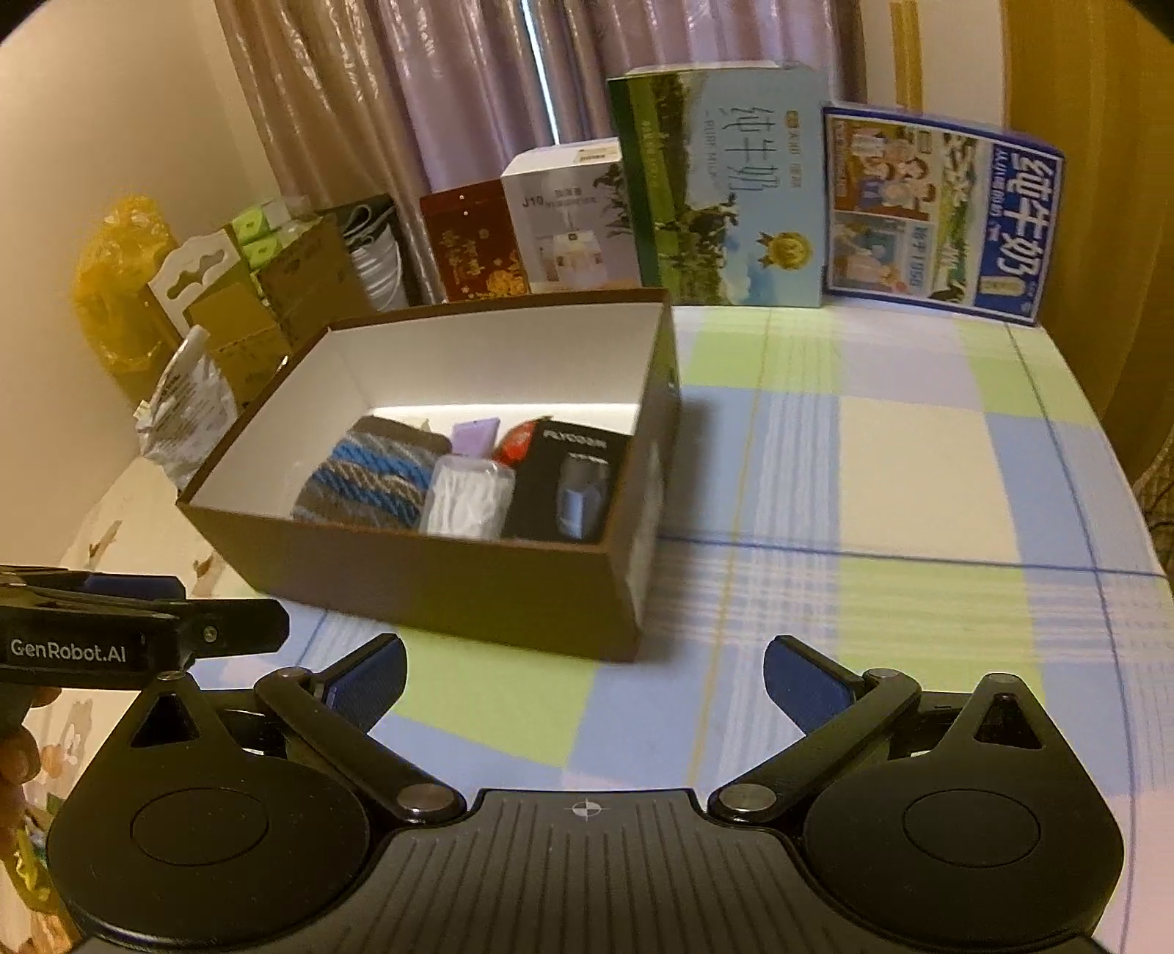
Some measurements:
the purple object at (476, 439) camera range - 46.6 cm
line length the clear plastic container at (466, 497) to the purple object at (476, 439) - 10.7 cm
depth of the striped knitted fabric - 38.5 cm
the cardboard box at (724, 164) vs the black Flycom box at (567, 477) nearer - The black Flycom box
